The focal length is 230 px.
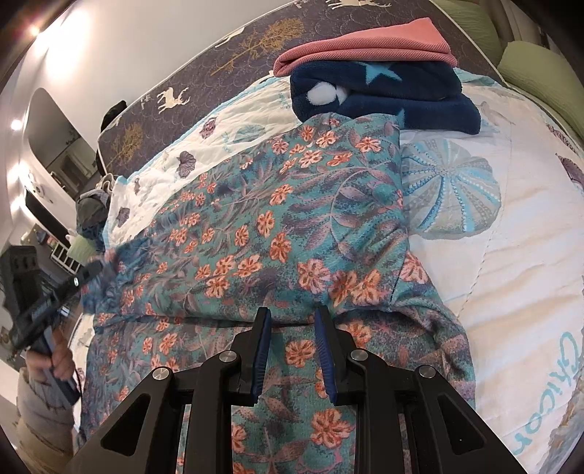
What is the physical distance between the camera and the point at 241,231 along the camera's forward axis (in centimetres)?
16.3

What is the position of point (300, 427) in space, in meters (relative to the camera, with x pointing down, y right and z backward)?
(0.075, 0.003, -0.077)

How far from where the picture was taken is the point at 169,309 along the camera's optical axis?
0.16 m

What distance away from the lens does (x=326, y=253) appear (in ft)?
0.36

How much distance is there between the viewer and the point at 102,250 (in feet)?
2.91

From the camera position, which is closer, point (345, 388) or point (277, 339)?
point (345, 388)

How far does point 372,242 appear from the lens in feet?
0.34

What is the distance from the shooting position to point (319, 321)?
3.82 inches

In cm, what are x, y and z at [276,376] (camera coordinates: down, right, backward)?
(5.8, -0.8, -9.7)

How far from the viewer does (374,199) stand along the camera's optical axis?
4.42 inches

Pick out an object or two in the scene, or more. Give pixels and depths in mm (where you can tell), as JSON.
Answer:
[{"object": "folded navy star blanket", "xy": [383, 91], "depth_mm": 156}, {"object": "pink cloth", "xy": [365, 44]}, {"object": "white shell-print quilt", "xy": [511, 255]}, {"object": "garment", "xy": [273, 219], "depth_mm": 139}]

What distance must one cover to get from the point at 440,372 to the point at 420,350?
1.3 centimetres

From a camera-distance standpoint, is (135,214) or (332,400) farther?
(135,214)

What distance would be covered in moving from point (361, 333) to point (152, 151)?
3.937 ft

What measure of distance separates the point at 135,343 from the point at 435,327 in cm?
23.5

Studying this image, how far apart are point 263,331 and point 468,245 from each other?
113 mm

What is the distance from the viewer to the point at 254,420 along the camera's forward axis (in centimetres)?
8.6

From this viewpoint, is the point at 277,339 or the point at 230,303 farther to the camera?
the point at 230,303
